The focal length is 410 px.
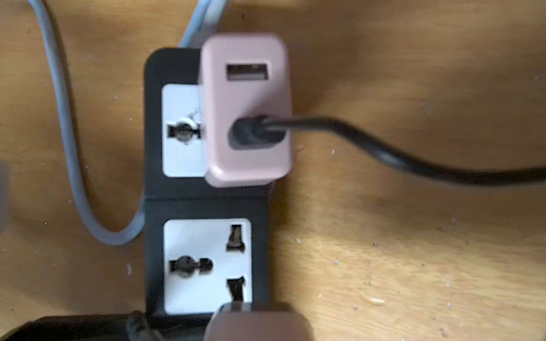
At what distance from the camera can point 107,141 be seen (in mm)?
239

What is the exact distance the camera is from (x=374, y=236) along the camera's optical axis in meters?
0.168

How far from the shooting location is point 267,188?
0.483 feet

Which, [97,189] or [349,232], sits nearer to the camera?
[349,232]

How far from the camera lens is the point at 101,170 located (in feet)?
0.785

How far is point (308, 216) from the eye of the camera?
0.593 feet

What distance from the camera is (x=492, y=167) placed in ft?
0.498

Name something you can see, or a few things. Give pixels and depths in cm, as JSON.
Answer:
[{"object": "black power strip", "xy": [204, 263], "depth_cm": 14.4}]

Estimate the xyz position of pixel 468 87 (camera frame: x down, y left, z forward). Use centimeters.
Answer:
(-2.8, -7.1, 15.7)

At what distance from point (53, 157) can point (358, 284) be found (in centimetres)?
20.8

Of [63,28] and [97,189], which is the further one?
[63,28]

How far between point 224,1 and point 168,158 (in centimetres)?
9.5

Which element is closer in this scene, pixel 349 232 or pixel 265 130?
pixel 265 130

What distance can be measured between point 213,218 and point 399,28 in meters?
0.102

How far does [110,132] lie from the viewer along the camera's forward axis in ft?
0.779

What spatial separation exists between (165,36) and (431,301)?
17.8 cm

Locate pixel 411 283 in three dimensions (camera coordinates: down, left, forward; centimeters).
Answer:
(4.1, -5.4, 16.0)

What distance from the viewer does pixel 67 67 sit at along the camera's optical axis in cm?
25.7
